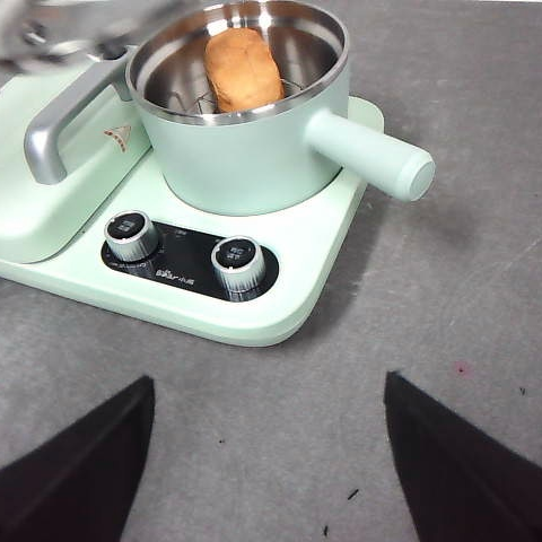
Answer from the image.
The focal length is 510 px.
<question>What is the fingertip distance to the orange-brown potato located at (x=244, y=68)? No need to be exact.</question>
<answer>0.28m away.</answer>
<question>Tell me whether the steamer located at (x=247, y=148) sits left of the fingers.</question>
<answer>yes</answer>
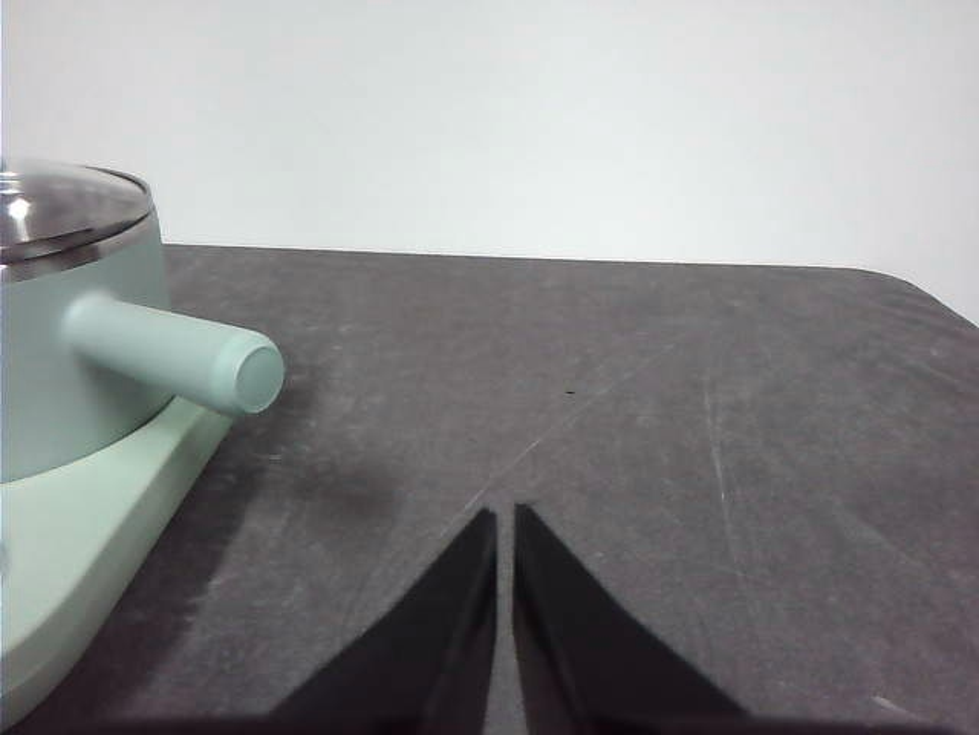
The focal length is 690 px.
<question>What is the fingertip distance to the steamer located at (x=61, y=360)? No need to be exact.</question>
<answer>0.22m away.</answer>
